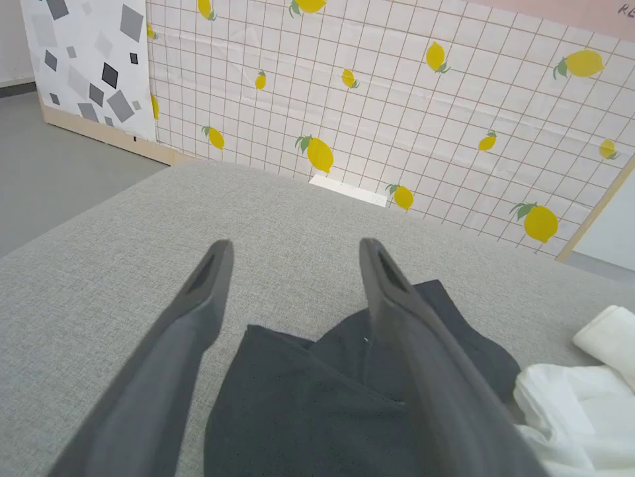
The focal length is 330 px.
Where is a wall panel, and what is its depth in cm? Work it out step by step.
Pixel: (424, 119)
Edge pixels: (153, 29), (628, 159)
Apparent size = sqrt((628 - 153)^2 + (159 - 29)^2) = 492 px
Actual size: about 124.6 cm
Depth = focal length * actual size / apparent size = 330 * 124.6 / 492 = 83.6 cm
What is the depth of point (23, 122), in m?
1.341
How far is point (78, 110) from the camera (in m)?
1.208
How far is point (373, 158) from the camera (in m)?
0.902
